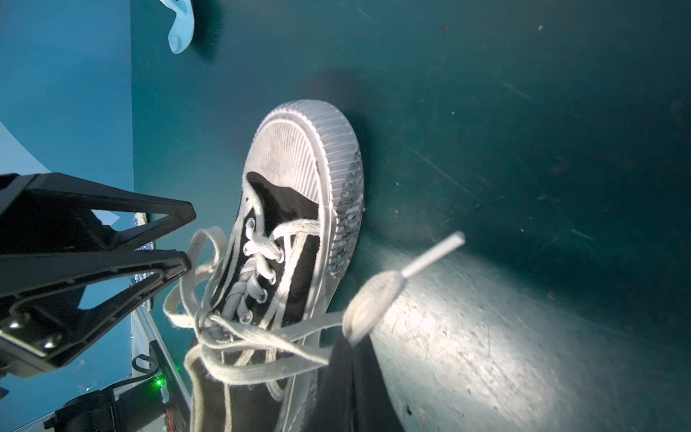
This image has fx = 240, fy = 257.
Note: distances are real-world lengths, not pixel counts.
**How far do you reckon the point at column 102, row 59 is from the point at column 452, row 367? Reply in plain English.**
roughly 0.728 m

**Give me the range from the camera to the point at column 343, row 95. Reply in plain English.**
Looks like 0.160 m.

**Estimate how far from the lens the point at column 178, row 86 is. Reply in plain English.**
Depth: 0.336 m.

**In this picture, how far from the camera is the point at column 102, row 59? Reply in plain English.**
That's 0.478 m.

